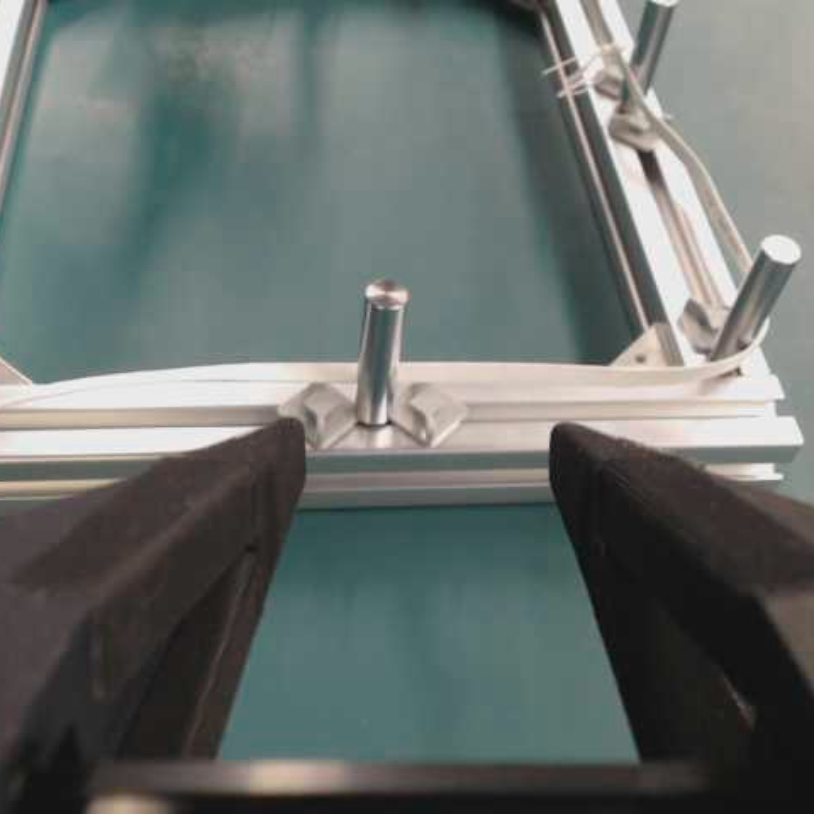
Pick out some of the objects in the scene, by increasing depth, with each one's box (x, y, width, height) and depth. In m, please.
- silver metal peg: [356, 280, 53, 146], 0.291 m
- silver metal peg: [711, 236, 91, 124], 0.316 m
- silver metal peg: [619, 0, 58, 115], 0.424 m

